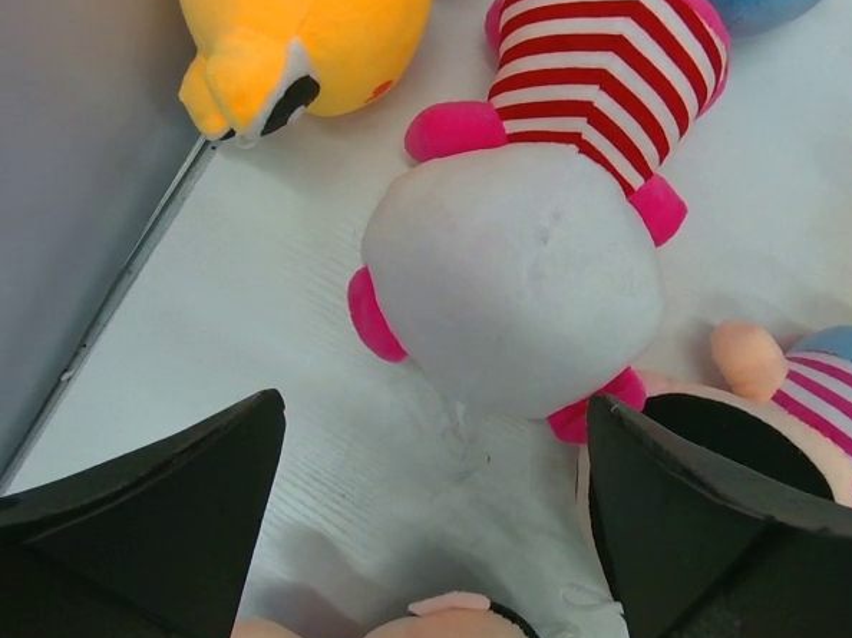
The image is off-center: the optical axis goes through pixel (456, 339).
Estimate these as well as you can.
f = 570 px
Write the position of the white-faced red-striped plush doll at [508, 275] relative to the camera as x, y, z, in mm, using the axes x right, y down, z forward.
[18, -22, 195]
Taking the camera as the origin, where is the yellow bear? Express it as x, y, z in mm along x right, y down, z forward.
[-58, -96, 189]
